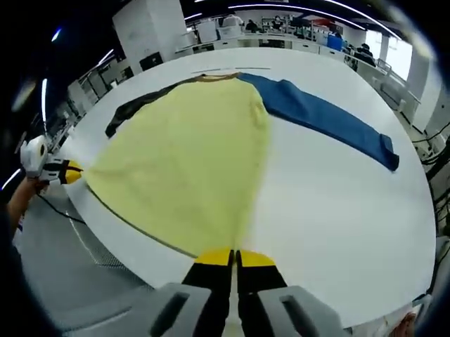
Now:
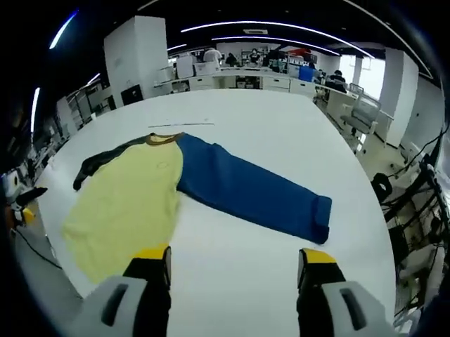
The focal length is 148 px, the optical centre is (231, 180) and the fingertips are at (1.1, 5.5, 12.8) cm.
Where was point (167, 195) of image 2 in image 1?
[254, 111]
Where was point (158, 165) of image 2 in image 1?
[226, 93]
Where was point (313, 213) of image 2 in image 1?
[381, 145]
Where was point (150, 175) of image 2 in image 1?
[220, 99]
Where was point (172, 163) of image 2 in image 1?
[244, 91]
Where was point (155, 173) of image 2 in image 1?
[225, 99]
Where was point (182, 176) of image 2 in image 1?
[263, 98]
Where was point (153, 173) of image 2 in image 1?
[223, 99]
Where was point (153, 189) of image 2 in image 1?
[230, 109]
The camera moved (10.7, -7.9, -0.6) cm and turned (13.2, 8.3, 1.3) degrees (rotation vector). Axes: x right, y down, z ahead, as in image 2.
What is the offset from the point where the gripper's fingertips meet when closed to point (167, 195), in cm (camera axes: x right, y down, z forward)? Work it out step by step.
Same point in image 1: (254, 111)
Lens distortion: too large to triangulate
Depth by eye ≈ 23.7 cm
Right of the camera ≈ -11.0 cm
Down from the camera ≈ 2.6 cm
Offset = (right, down, depth) − fingertips = (-11.0, 2.6, 23.7) − (1.1, 5.5, 12.8) = (-12.1, -2.9, 10.9) cm
Would closing now pinch that exact spot? no
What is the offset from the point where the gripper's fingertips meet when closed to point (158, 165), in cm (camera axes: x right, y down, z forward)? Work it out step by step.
Same point in image 1: (226, 93)
Lens distortion: too large to triangulate
Depth by eye ≈ 29.5 cm
Right of the camera ≈ -16.0 cm
Down from the camera ≈ -3.2 cm
Offset = (right, down, depth) − fingertips = (-16.0, -3.2, 29.5) − (1.1, 5.5, 12.8) = (-17.1, -8.7, 16.7) cm
Would closing now pinch that exact spot? no
